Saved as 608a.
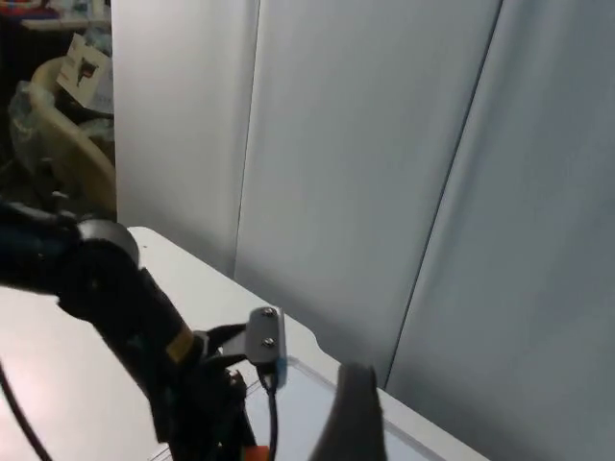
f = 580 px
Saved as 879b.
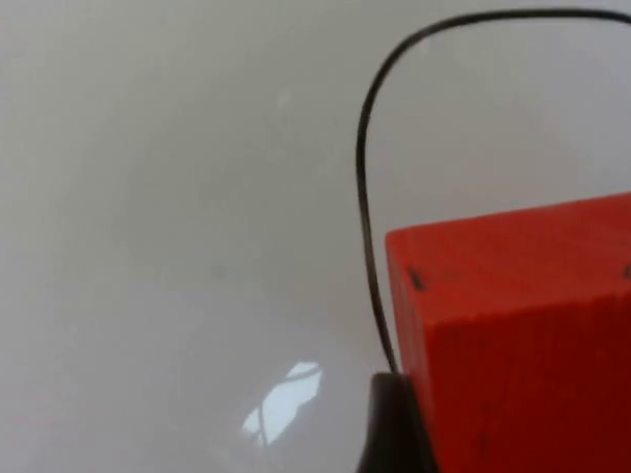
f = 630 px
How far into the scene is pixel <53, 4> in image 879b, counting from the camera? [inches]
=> The camera is 5.5 inches from pixel <53, 4> in image 879b.
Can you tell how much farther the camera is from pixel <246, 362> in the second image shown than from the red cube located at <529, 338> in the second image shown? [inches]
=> Roughly 2.5 inches.
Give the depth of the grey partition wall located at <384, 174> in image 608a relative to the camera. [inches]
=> 35.5 inches or so.
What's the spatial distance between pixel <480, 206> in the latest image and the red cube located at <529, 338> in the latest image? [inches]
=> Straight line: 2.5 inches.
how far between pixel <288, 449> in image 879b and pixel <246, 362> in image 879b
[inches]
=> Best guess: 1.0 inches.
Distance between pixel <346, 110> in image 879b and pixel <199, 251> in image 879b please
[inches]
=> That's roughly 1.8 inches.
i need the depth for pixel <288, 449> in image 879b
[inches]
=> That's 6.1 inches.
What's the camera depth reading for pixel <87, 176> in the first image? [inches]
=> Depth: 81.2 inches.
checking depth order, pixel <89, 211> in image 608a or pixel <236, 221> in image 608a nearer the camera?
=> Pixel <236, 221> in image 608a.
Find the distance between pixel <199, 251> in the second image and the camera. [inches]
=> It's roughly 5.8 inches from the lens.
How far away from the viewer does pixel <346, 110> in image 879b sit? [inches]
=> It's roughly 5.6 inches from the lens.
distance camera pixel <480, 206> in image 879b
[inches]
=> Depth: 5.8 inches.
